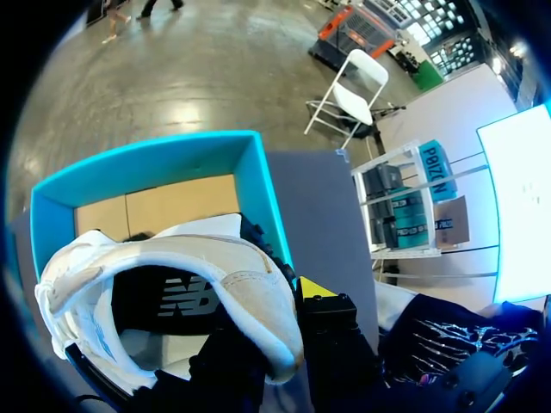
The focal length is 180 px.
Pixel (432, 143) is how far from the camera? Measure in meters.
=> 0.884 meters
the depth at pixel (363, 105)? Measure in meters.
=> 1.270 meters
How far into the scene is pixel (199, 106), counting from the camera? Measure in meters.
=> 1.085 meters
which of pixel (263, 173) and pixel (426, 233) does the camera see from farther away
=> Pixel (426, 233)
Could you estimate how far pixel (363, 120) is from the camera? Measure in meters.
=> 1.212 meters
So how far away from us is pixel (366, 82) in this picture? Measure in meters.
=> 2.412 meters
